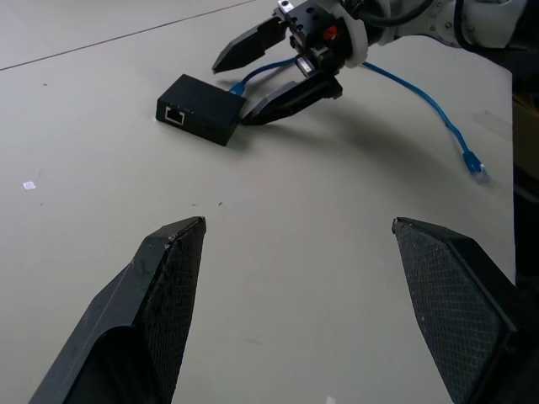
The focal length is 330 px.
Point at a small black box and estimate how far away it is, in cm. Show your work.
Location: (203, 109)
Edge pixels: (163, 94), (237, 123)
Apparent size = √((237 − 163)² + (123 − 94)²) = 79 px
Real size ≈ 5.7 cm
Depth = focal length × real size / apparent size = 330 × 5.7 / 79 = 23.8 cm
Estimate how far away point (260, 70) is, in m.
0.320
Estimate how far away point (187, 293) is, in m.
0.079
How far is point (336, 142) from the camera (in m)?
0.285
